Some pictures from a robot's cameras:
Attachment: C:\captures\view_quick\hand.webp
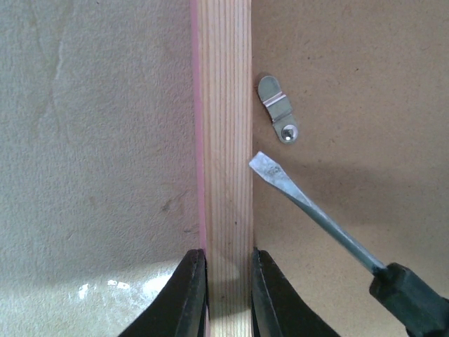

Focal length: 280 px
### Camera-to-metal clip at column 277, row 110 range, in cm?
Roughly 9.1 cm.

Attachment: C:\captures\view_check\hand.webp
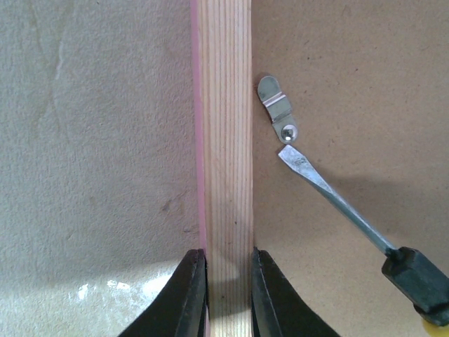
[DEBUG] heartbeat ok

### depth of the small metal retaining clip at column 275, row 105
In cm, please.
Roughly 9.0 cm.

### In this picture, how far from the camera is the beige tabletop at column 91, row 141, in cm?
Roughly 9.0 cm.

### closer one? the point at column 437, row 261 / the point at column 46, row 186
The point at column 46, row 186.

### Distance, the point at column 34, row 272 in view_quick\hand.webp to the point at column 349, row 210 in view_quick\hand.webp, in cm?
Roughly 11.6 cm.

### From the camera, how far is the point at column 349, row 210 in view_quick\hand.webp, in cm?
Roughly 10.4 cm.

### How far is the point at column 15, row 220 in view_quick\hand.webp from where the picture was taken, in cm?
Roughly 8.9 cm.

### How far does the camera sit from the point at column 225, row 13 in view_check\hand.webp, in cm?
Roughly 7.3 cm.

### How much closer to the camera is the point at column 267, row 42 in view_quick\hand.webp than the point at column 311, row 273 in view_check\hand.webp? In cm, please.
2.1 cm.

